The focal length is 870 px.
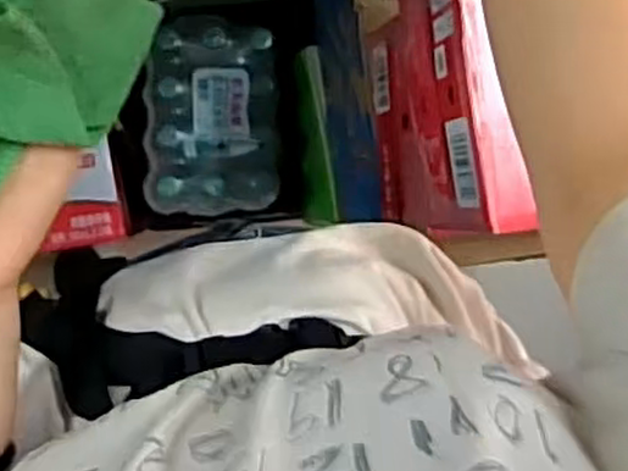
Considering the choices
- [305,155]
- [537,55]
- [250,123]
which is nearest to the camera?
[537,55]

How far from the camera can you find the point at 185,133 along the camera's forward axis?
1044 mm

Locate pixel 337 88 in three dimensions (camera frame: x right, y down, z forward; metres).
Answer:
(0.027, -0.177, 1.035)

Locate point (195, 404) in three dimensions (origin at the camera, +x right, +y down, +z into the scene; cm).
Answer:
(-4.7, 6.6, 34.7)

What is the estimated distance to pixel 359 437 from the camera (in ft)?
0.995

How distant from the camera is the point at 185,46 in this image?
1050 mm

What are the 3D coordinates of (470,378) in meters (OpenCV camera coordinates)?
(0.054, 0.049, 0.314)

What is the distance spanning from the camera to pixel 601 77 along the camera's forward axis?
1.224ft

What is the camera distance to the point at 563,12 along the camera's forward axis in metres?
0.370

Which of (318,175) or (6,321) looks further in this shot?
(318,175)

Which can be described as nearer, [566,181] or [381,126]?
[566,181]

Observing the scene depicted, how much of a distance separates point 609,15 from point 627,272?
0.348 ft

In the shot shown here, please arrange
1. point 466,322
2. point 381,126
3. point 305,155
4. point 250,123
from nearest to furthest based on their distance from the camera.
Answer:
point 466,322, point 381,126, point 250,123, point 305,155

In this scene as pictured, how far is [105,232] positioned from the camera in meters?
1.080

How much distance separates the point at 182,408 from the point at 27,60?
0.536 ft

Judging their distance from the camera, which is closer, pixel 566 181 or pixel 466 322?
pixel 566 181

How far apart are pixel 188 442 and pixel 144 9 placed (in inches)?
7.94

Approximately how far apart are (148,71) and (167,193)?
7.22 inches

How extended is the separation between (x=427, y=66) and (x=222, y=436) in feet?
1.532

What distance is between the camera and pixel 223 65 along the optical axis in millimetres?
1054

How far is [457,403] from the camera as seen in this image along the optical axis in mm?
301

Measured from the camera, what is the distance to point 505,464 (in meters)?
0.281

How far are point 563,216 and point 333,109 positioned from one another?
679 mm
